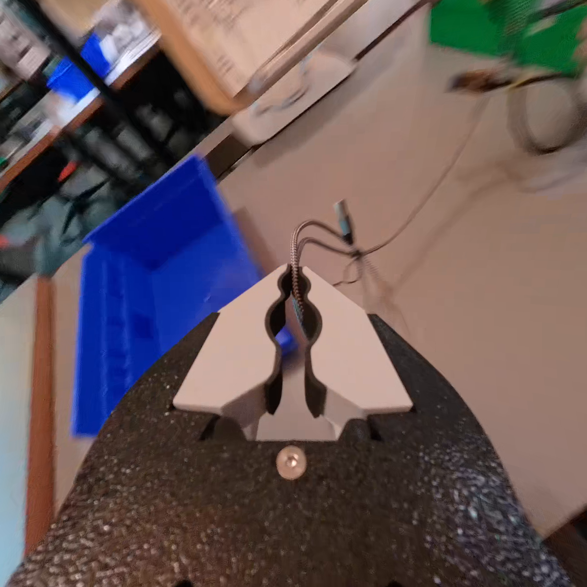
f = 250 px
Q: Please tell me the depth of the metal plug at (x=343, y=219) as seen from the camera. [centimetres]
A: 22.8 centimetres
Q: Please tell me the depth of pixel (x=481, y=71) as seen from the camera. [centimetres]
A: 19.9 centimetres
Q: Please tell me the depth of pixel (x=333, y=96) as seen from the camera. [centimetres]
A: 44.7 centimetres
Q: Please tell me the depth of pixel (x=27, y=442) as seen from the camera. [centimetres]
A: 35.2 centimetres
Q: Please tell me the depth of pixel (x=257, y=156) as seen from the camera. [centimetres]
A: 46.1 centimetres
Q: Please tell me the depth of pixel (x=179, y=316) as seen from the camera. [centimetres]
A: 37.2 centimetres
